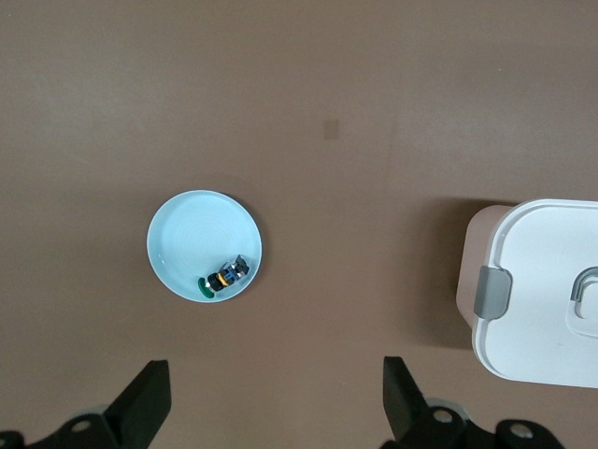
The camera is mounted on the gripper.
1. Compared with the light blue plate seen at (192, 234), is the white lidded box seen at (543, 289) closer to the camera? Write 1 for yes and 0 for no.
1
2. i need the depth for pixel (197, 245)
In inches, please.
~23.4 inches
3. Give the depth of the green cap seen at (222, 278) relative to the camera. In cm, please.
~57.0 centimeters
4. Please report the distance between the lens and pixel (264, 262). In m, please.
~0.600 meters
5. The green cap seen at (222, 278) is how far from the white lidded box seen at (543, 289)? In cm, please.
~43.7 centimeters
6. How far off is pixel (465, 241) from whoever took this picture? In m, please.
~0.561 meters
